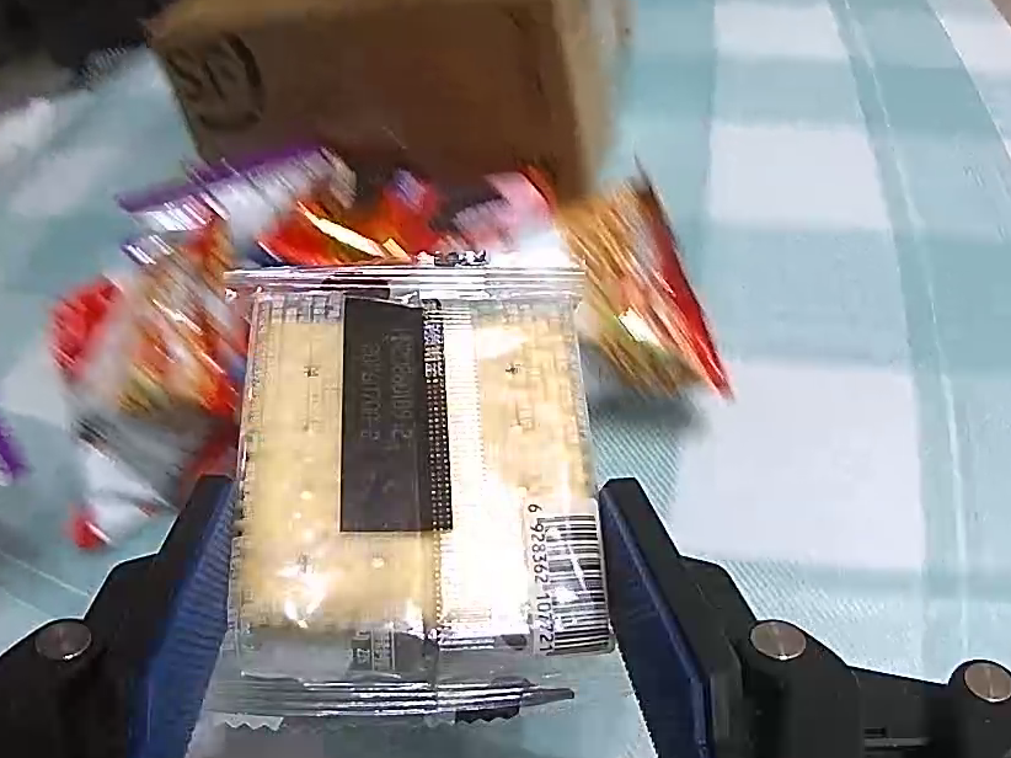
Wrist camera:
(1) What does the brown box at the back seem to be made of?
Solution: It seems to be made of cardboard.
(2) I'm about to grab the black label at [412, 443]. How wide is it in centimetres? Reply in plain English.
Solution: Somewhere near 1.7 cm.
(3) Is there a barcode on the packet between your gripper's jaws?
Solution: Yes, there is.
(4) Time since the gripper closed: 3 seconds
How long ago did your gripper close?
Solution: My gripper closed 3 seconds ago.
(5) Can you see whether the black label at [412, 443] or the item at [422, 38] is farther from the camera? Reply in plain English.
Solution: The item at [422, 38] lies farther out.
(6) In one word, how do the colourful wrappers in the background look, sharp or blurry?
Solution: Blurry
